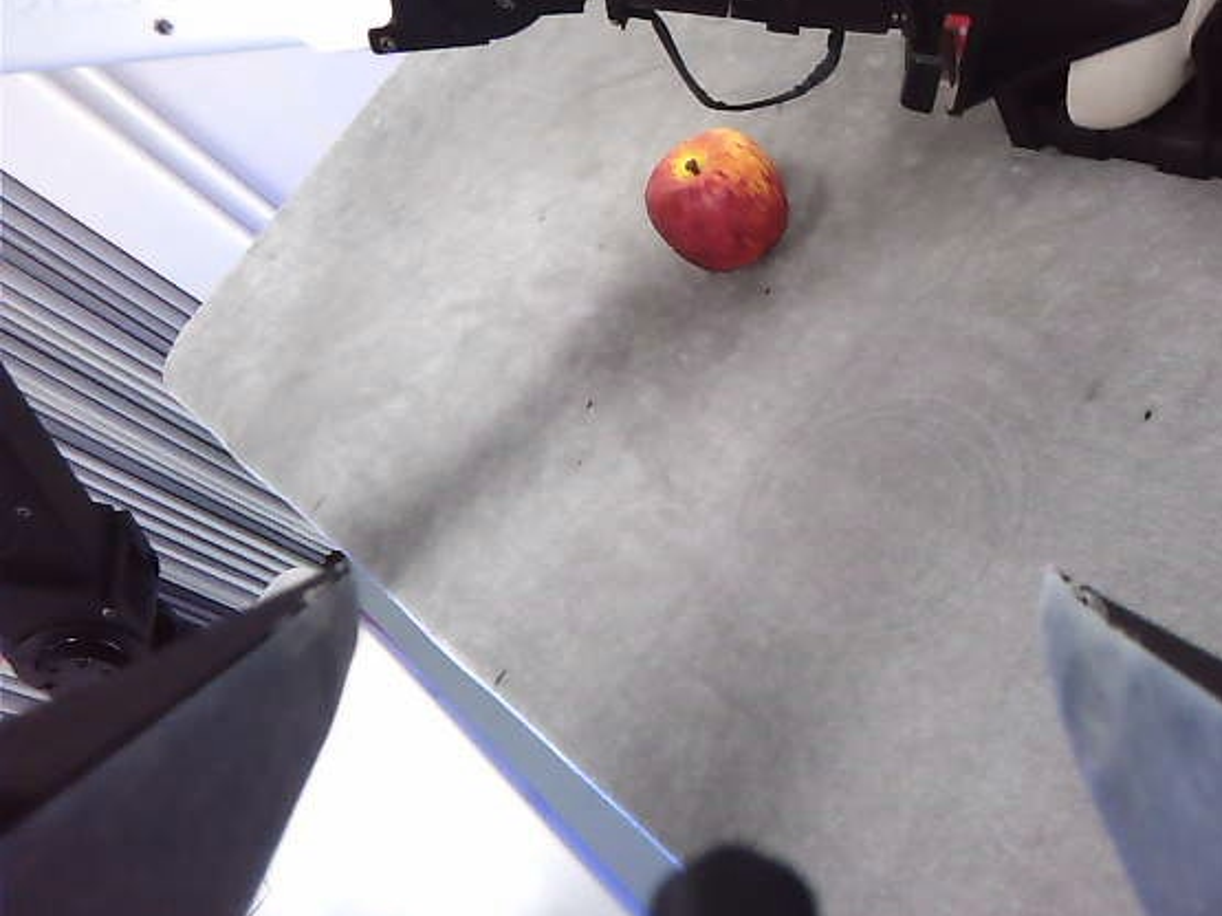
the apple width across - 3 in.
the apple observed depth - 20 in.
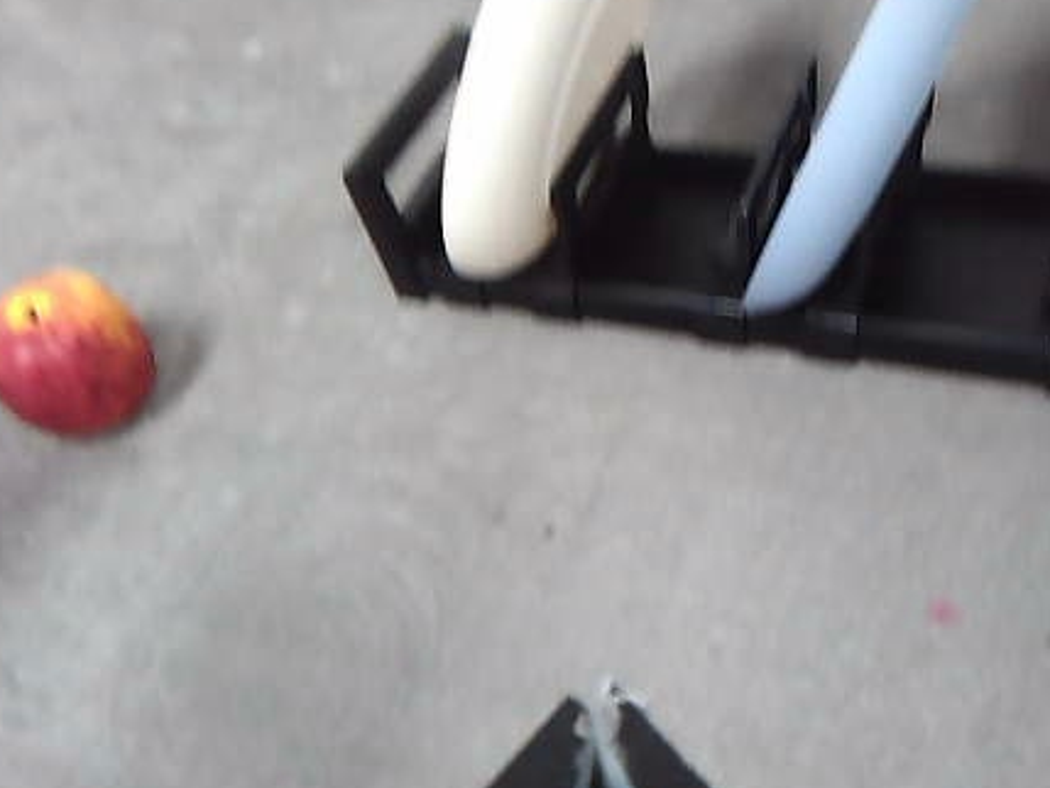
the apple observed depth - 19 in.
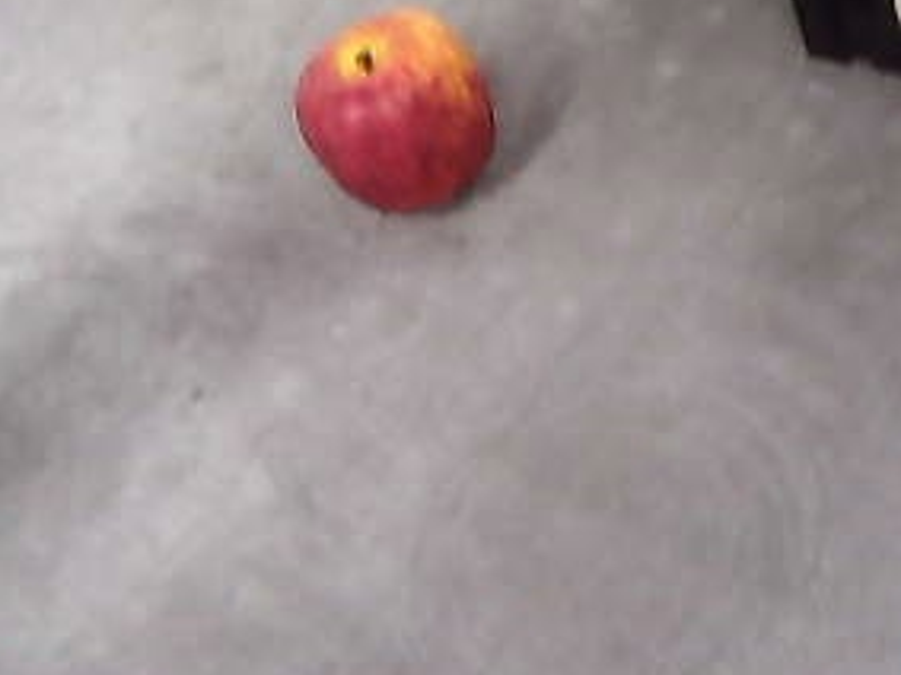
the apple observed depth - 21 in.
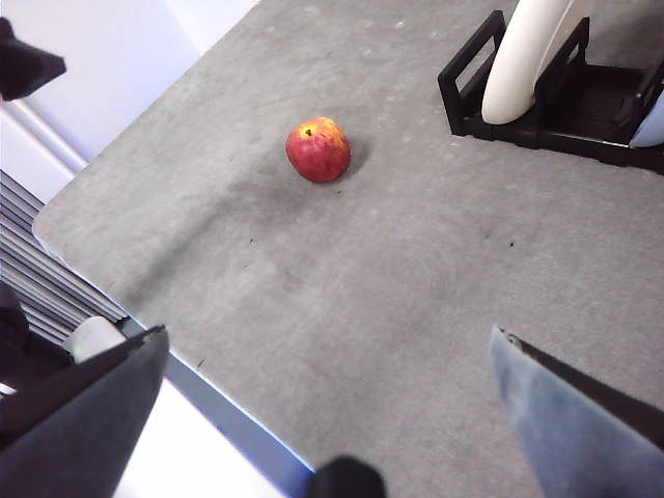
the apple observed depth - 21 in.
